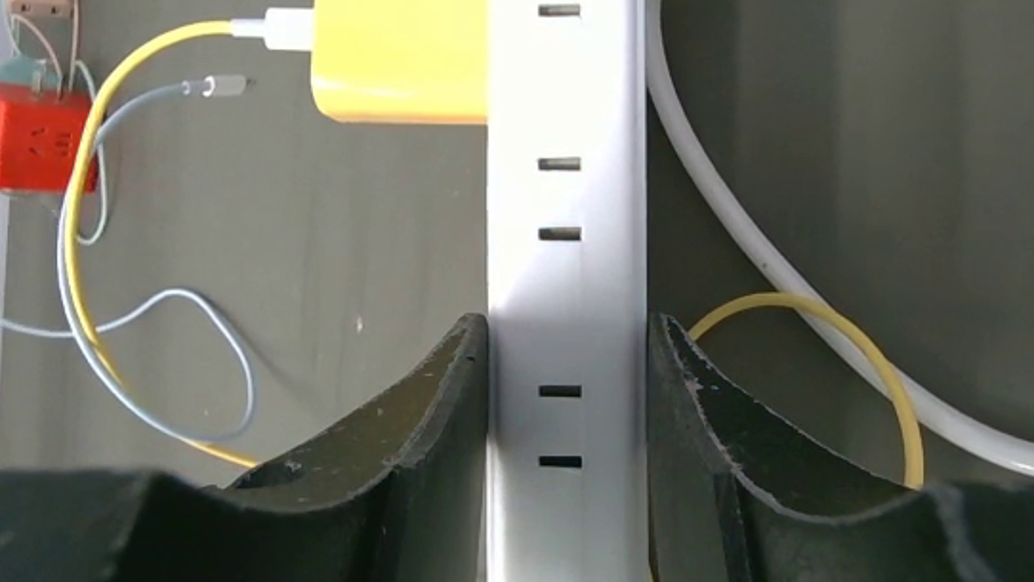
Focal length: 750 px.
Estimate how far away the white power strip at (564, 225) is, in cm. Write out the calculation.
True size ~ 3.0 cm
Endpoints: (487, 225), (645, 225)
Apparent size = 645 - 487 = 158 px
Distance = focal length * true size / apparent size = 750 * 3.0 / 158 = 14.2 cm
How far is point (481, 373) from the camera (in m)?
0.109
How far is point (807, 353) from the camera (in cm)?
17.9
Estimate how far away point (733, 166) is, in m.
0.193
